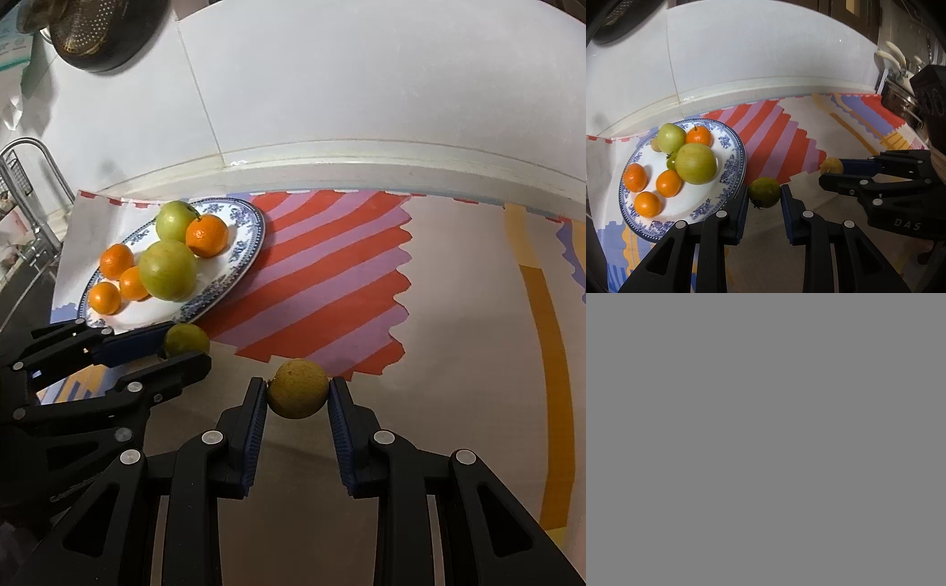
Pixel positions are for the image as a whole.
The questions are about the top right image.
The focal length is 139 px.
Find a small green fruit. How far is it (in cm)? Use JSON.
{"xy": [765, 191], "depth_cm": 11.2}
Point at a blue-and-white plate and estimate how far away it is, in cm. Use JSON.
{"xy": [732, 171], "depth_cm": 16.0}
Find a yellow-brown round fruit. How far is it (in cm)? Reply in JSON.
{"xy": [831, 165], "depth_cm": 12.9}
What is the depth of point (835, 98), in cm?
34.4
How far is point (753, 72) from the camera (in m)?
0.251
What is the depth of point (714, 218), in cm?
7.3
